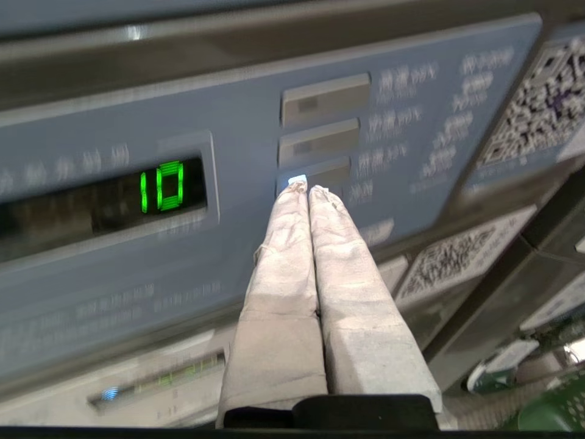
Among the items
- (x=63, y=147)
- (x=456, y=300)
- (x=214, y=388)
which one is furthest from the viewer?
(x=456, y=300)

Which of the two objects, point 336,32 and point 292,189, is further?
point 292,189

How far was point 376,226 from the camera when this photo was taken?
0.171 meters

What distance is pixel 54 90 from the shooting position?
67mm

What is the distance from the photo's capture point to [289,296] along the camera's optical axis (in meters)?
0.089

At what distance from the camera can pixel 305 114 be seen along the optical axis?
10.1 centimetres

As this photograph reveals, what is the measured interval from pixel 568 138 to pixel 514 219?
75 mm

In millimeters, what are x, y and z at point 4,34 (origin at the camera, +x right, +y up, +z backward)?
(-44, 28, -58)

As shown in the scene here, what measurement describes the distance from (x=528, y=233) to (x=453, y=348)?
23.3cm

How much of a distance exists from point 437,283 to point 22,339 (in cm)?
26.8

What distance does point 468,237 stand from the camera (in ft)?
0.853

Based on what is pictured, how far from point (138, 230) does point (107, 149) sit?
1.10 inches

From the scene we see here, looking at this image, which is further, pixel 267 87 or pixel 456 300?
pixel 456 300

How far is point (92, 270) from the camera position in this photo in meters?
0.104

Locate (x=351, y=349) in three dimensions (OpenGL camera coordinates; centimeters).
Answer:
(1.1, -2.5, -7.8)

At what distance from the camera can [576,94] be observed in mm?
183

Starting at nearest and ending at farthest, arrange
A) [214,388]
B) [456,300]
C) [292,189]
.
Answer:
[292,189] → [214,388] → [456,300]

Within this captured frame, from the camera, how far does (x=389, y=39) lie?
0.098 metres

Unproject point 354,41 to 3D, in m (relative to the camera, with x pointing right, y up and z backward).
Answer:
(0.014, 0.041, -0.093)

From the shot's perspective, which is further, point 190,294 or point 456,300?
point 456,300

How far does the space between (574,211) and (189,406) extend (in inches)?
13.29

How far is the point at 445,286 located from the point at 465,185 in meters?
0.151

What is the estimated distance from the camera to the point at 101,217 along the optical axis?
0.301 feet
